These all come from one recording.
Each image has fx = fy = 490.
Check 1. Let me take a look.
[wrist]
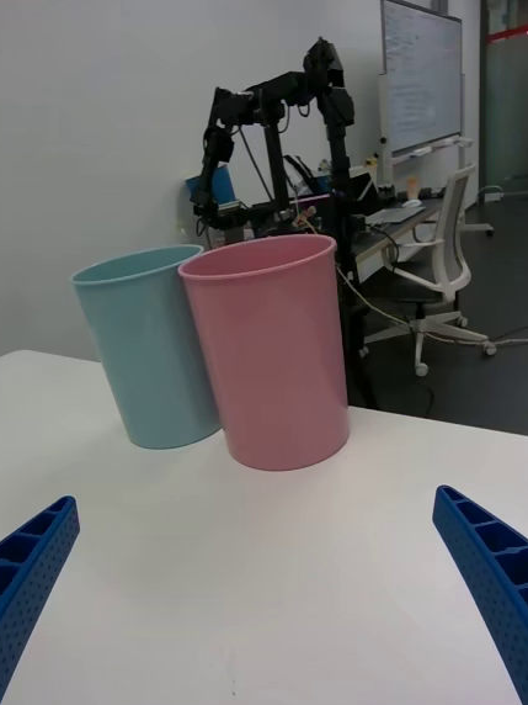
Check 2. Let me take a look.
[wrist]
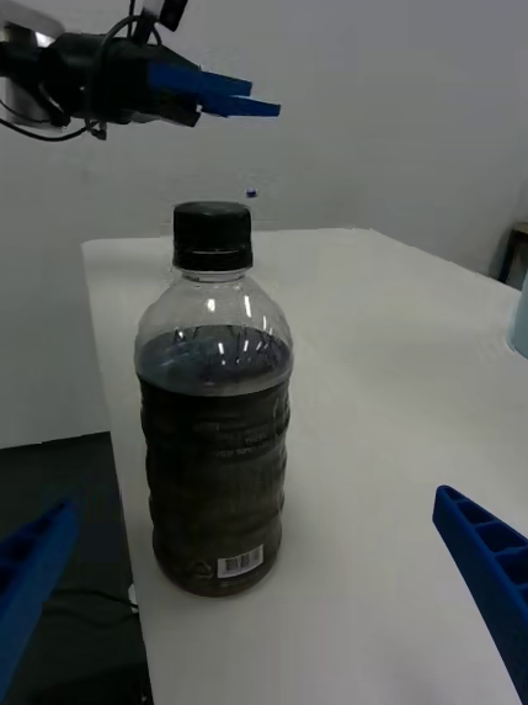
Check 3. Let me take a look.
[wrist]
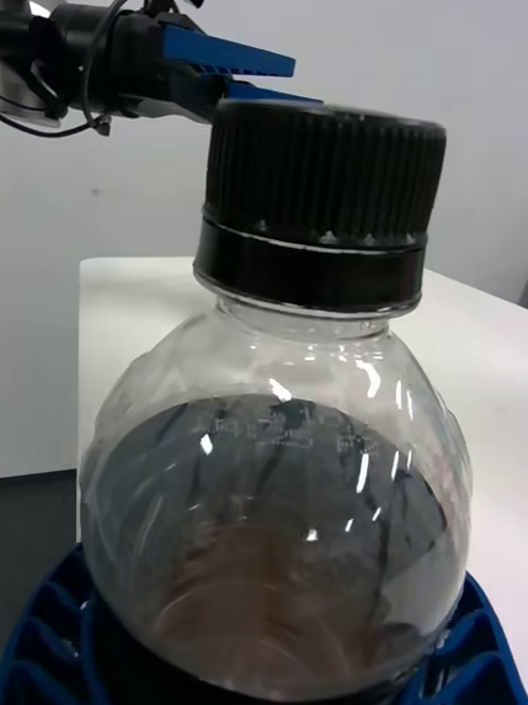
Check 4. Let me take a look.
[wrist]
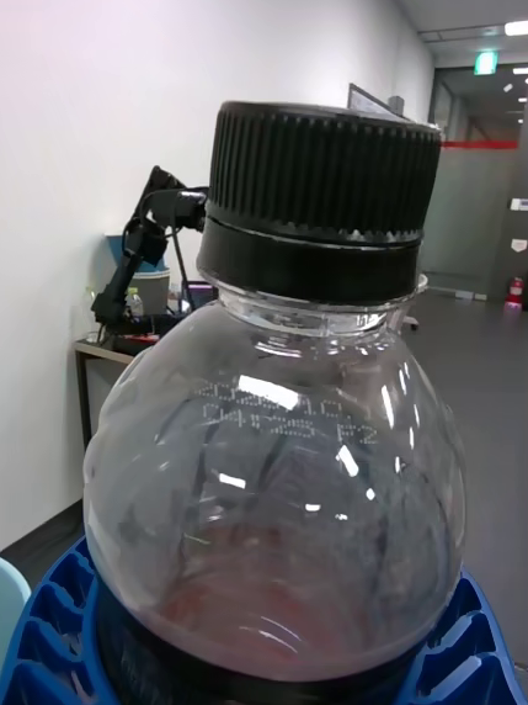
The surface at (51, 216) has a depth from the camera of 1.548 m.
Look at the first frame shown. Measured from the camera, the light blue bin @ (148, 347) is 0.547 m away.
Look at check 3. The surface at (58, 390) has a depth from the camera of 1.375 m.
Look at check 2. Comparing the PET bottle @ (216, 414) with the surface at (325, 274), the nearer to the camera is the PET bottle @ (216, 414).
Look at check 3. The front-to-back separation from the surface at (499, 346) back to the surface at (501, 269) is 1.189 m.
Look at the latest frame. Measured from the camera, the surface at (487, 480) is 2.241 m away.
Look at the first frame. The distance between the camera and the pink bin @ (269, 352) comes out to 0.465 m.
